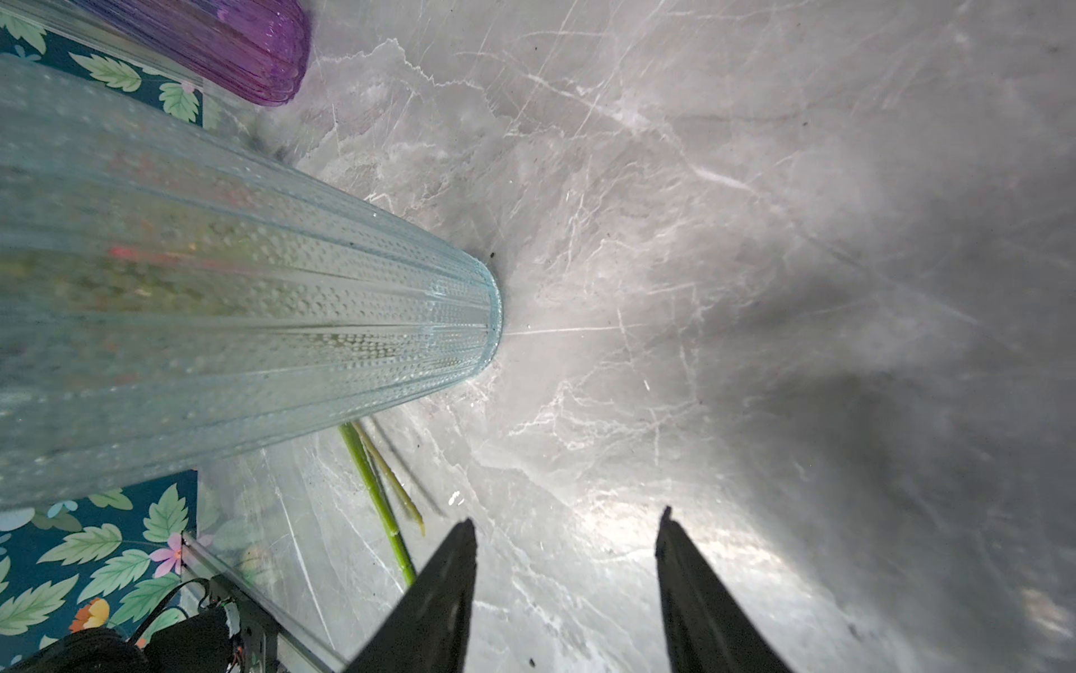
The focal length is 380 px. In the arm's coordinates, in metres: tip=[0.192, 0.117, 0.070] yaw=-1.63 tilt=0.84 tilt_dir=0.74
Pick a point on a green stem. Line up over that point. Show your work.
Green stem: at (353, 440)
Spot straight below the gripper: (661, 477)
Error right in the image: about -0.228 m
Error up in the image: about -0.013 m (measured in the arm's xy plane; from this camera angle, the point appears above the landing spot)
Image right, in the arm's axes = (cos(yaw), sin(yaw)) = (cos(-1.63), sin(-1.63)) = (-0.059, -0.998)
Image up, in the arm's axes = (-sin(yaw), cos(yaw)) = (0.998, -0.059)
Move = error right * image right + error up * image up = -0.228 * (-0.059, -0.998) + (-0.013) * (0.998, -0.059) = (0.000, 0.228) m
Goal = tip + move = (0.192, 0.117) + (0.000, 0.228) = (0.192, 0.345) m
Length of the move = sqrt(0.000^2 + 0.228^2) = 0.228 m
Lined up before moving (within 0.02 m)? 0.228 >= 0.02, so no
